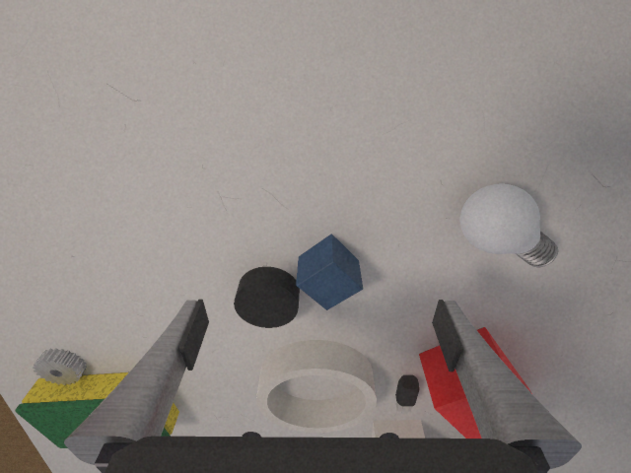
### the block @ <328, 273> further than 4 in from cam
Yes.

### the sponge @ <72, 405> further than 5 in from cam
Yes.

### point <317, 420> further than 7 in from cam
Yes.

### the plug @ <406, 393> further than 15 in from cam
No.

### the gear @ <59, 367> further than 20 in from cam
No.

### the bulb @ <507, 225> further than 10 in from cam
No.

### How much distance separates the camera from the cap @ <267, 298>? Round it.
Around 8 in.

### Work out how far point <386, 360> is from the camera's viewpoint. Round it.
Around 10 in.

